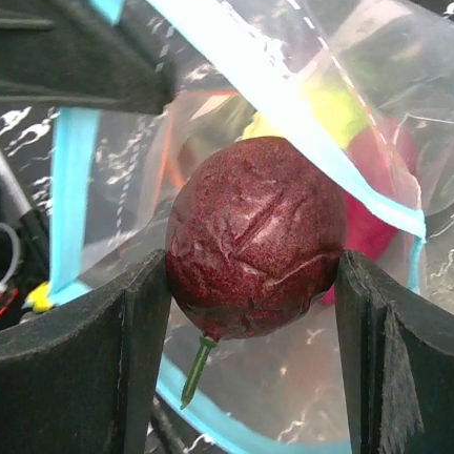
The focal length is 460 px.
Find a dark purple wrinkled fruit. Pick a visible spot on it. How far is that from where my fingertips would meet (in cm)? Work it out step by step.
Where the fingertips would meet: pixel (254, 259), depth ≈ 14.9 cm
Dark purple wrinkled fruit: pixel (255, 235), depth ≈ 12.3 cm
Forward = object depth − fingertip depth = 12.3 − 14.9 = -2.6 cm
Right of the fingertips ≈ 0.2 cm
Down from the fingertips ≈ -0.9 cm
Distance = √(forward² + right² + down²) = √((-2.6)² + 0.2² + (-0.9)²) = 2.8 cm
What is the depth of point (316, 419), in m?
0.32
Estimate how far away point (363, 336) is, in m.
0.10
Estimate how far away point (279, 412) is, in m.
0.33
